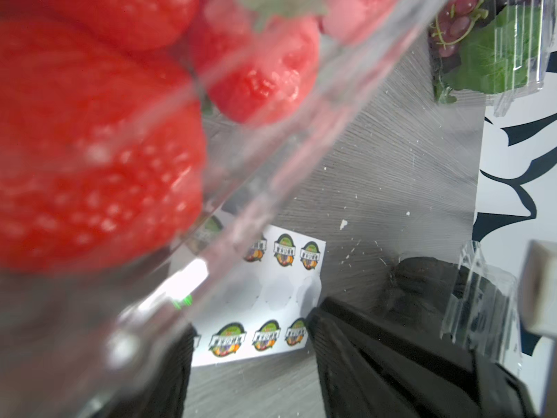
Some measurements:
Operator: Looking down the gripper's axis, how far ahead of the tips is the sticker sheet at <251, 323>? Tell me briefly.
Robot: About 2.9 cm, forward only.
Operator: Where is the sticker sheet at <251, 323> left-right relative to the gripper fingers, and how far? Tell me briefly.
Robot: Looks like 0.1 cm to the right.
